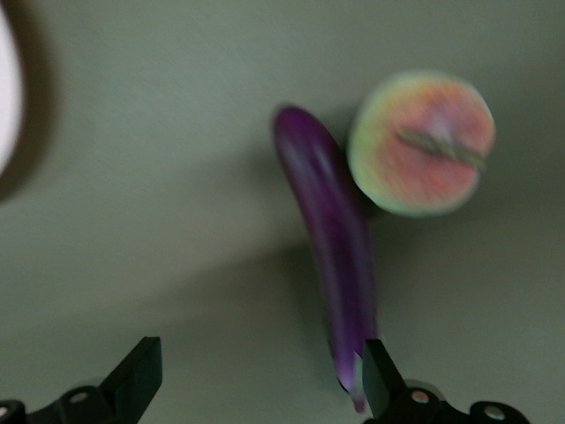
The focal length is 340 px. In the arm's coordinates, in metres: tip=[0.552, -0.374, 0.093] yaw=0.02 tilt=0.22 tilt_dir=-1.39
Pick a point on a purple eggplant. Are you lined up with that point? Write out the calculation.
Purple eggplant: pixel (331, 248)
Spot straight below the gripper: (266, 260)
Offset right in the image: about 0.042 m
Offset up in the image: about 0.021 m
Image right, in the arm's axes = (cos(yaw), sin(yaw)) = (cos(0.02), sin(0.02)) = (1.000, 0.020)
Image up, in the arm's axes = (-sin(yaw), cos(yaw)) = (-0.020, 1.000)
Move = offset right * image right + offset up * image up = 0.042 * (1.000, 0.020) + 0.021 * (-0.020, 1.000) = (0.042, 0.022) m
New position = tip + move = (0.552, -0.374) + (0.042, 0.022) = (0.594, -0.352) m
Length of the move = sqrt(0.042^2 + 0.022^2) = 0.047 m
Lined up (within 0.02 m)? 0.047 >= 0.02, so no
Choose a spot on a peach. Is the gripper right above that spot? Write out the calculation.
Peach: pixel (421, 145)
Spot straight below the gripper: (266, 260)
Offset right in the image: about 0.090 m
Offset up in the image: about 0.087 m
Image right, in the arm's axes = (cos(yaw), sin(yaw)) = (cos(0.02), sin(0.02)) = (1.000, 0.020)
Image up, in the arm's axes = (-sin(yaw), cos(yaw)) = (-0.020, 1.000)
Move = offset right * image right + offset up * image up = 0.090 * (1.000, 0.020) + 0.087 * (-0.020, 1.000) = (0.088, 0.089) m
New position = tip + move = (0.552, -0.374) + (0.088, 0.089) = (0.640, -0.285) m
Length of the move = sqrt(0.088^2 + 0.089^2) = 0.125 m
Lined up (within 0.02 m)? 0.125 >= 0.02, so no
